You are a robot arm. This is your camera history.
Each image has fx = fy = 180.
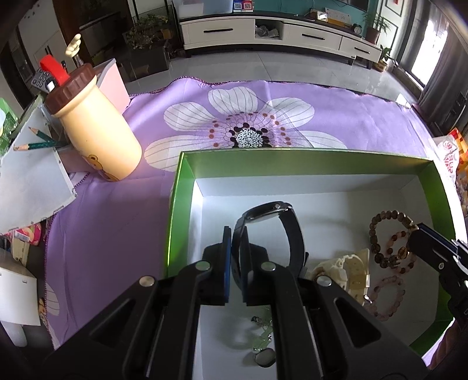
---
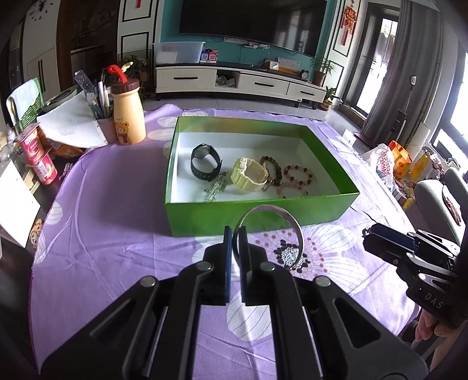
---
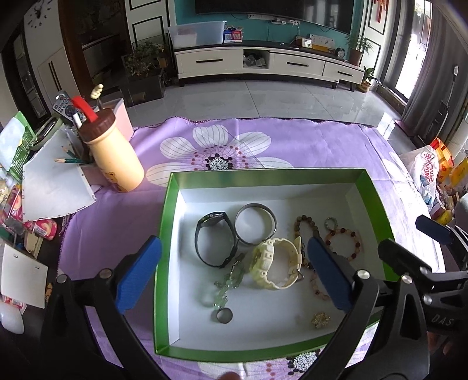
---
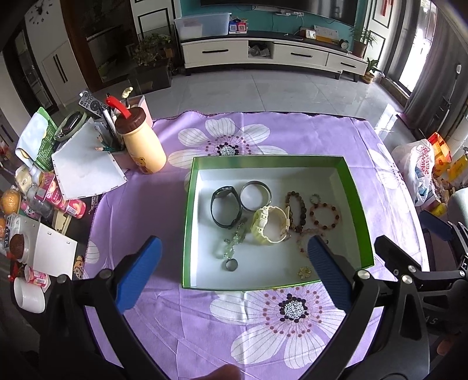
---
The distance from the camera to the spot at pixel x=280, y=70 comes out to 1554 mm.
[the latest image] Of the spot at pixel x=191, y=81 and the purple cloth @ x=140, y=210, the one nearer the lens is the purple cloth @ x=140, y=210.
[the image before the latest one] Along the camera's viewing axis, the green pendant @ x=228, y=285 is 193 mm out.
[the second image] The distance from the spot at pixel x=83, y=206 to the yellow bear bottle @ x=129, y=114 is 201 mm.
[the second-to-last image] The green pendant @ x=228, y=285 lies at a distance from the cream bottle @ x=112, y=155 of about 243 mm.
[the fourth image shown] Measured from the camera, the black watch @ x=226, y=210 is 321 mm away.
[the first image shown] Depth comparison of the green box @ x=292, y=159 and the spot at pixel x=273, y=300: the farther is the green box @ x=292, y=159.
